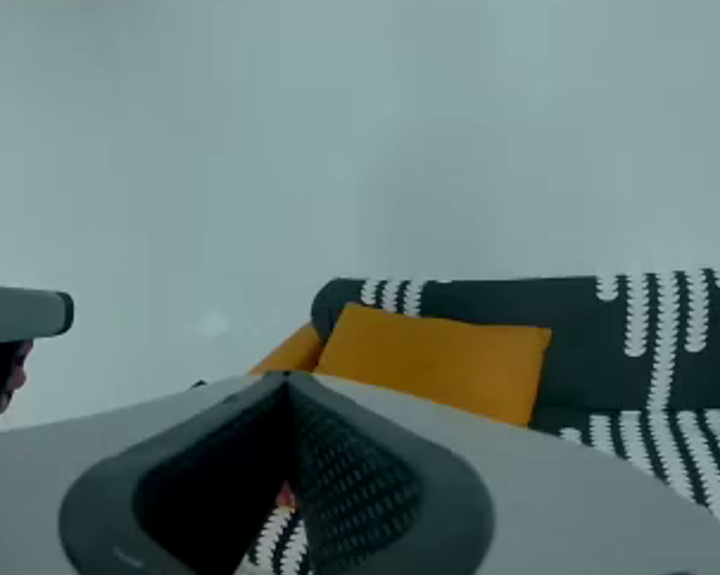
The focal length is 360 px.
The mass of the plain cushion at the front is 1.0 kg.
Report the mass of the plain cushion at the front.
The plain cushion at the front has a mass of 1.0 kg.
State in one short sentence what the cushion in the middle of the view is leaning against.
The cushion is leaning against the backrest of a sofa.
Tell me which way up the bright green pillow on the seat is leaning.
The pillow isn't green; it's orange.
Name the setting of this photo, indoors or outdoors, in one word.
Indoors
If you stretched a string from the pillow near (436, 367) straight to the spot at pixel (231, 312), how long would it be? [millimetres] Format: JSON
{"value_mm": 963}
